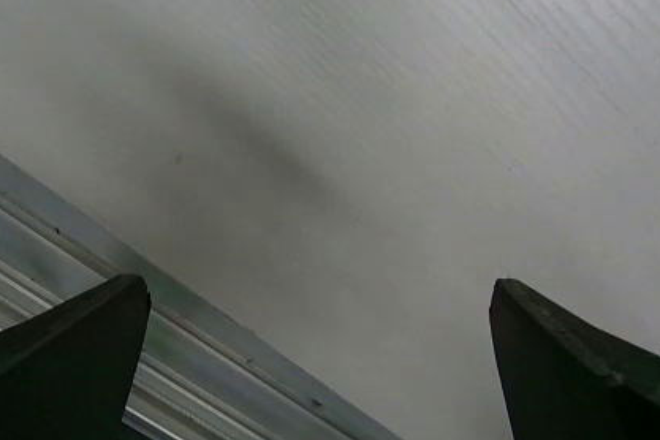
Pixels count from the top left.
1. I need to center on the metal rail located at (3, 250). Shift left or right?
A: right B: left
B
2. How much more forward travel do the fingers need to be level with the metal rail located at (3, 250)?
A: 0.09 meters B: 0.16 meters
A
